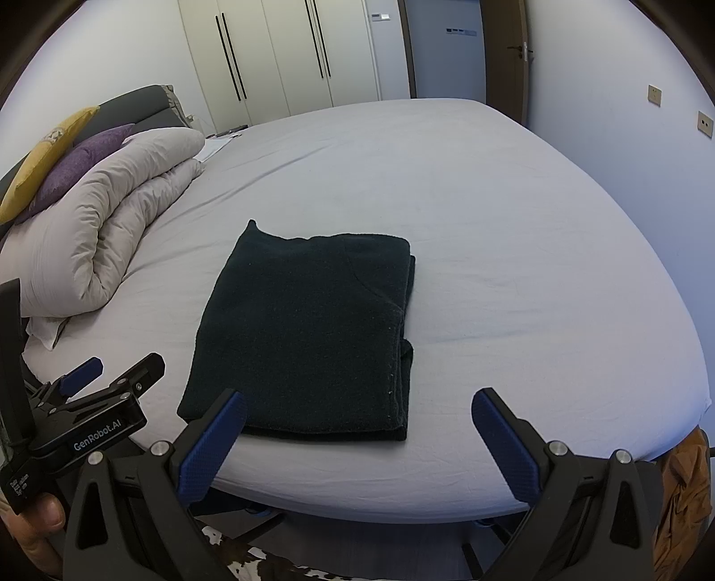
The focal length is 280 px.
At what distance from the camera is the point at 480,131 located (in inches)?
32.77

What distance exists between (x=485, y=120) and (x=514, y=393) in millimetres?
1230

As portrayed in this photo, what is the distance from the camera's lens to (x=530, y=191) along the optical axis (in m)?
0.517

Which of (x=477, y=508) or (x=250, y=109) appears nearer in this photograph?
(x=477, y=508)

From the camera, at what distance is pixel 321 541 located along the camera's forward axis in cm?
74.7

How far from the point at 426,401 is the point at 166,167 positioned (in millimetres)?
1141

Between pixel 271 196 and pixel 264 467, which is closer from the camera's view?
pixel 264 467

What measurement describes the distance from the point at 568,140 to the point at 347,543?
2513 millimetres

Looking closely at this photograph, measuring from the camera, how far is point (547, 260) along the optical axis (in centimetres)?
37.4

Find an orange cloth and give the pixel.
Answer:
(684,501)

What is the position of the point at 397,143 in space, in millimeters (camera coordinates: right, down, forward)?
(122, -536, 789)

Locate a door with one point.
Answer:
(505,49)

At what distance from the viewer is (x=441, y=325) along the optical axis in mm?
323

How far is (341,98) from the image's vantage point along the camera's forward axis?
6.707ft

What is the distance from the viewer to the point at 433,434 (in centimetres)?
24.5

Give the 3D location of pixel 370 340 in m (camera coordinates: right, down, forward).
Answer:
(0.010, 0.036, 0.303)

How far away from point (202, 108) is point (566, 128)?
3.121m

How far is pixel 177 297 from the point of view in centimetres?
47.3

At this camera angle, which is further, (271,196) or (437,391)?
(271,196)
